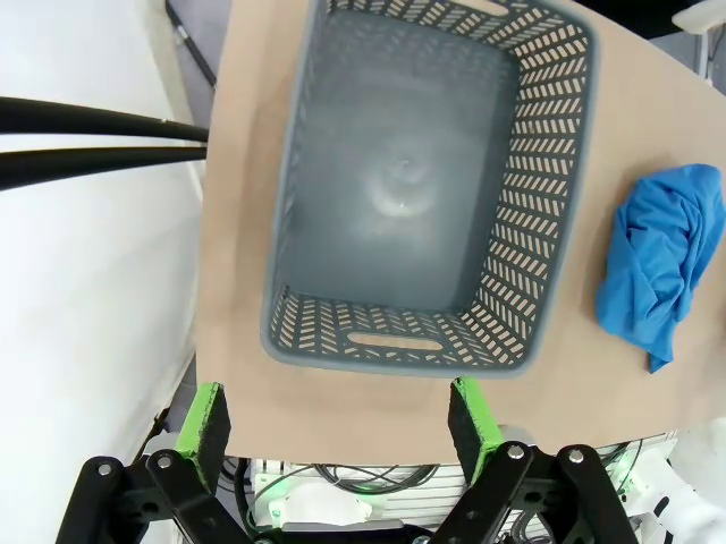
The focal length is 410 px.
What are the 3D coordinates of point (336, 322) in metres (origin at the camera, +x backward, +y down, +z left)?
(-0.358, 0.042, 0.022)

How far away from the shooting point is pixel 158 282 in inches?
34.18

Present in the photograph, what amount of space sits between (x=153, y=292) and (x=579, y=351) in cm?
84.2

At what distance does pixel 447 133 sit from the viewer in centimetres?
37.7

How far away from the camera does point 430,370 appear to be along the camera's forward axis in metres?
0.311

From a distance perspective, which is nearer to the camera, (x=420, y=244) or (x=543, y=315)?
(x=543, y=315)

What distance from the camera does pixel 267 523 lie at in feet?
2.141

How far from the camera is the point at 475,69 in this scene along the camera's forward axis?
0.362 metres

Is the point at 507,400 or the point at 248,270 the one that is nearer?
the point at 248,270

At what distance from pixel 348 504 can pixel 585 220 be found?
0.586 metres

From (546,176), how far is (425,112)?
0.128 metres

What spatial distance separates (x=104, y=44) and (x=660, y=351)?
123.9cm

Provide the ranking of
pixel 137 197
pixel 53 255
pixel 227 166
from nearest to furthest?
pixel 227 166 < pixel 53 255 < pixel 137 197

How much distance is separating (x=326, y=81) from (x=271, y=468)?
59.9 cm

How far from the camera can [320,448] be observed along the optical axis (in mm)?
467

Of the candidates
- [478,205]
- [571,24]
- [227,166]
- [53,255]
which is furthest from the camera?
[53,255]

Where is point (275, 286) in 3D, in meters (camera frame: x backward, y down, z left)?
(-0.289, 0.008, 0.062)

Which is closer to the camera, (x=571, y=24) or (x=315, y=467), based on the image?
(x=571, y=24)

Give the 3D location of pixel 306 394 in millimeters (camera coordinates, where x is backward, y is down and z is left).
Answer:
(-443, 134, 62)

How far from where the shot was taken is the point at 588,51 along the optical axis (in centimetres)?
25.9

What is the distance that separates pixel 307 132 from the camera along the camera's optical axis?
1.184 feet

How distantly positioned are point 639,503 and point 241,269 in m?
1.043

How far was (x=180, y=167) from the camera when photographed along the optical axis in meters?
1.029
